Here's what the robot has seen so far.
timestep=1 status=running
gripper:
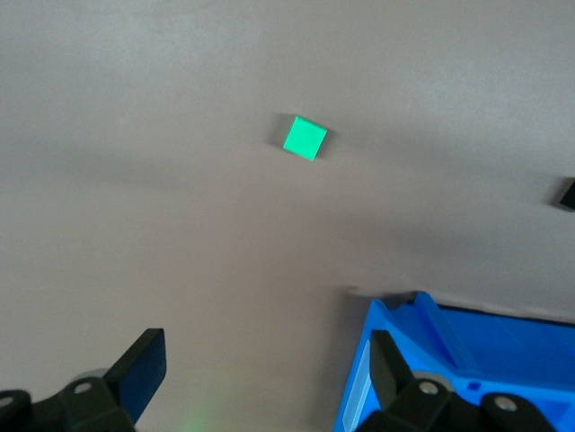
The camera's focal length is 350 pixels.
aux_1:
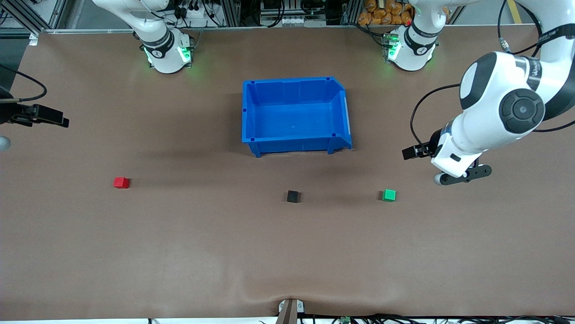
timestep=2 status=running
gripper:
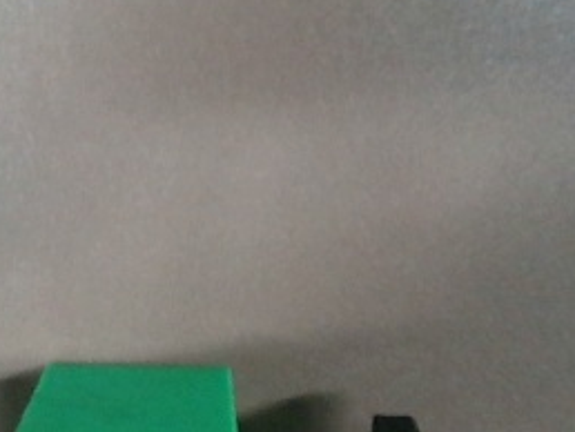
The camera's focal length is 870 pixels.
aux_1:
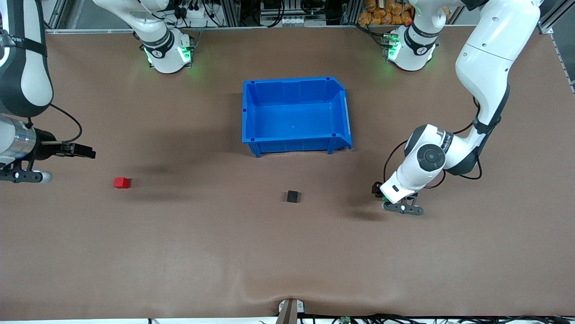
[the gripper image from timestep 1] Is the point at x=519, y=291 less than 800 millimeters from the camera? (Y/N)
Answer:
Y
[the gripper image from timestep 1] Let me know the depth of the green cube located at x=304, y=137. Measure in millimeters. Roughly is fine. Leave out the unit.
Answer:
370
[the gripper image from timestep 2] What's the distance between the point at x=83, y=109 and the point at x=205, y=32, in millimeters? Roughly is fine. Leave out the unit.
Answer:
27
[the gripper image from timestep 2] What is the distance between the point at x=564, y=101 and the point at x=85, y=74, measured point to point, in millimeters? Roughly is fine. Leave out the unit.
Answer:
90
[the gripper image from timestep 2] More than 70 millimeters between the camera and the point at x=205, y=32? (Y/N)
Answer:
Y
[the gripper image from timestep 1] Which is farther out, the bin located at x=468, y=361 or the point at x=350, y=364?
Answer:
point at x=350, y=364
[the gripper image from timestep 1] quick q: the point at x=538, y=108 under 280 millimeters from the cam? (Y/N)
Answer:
N
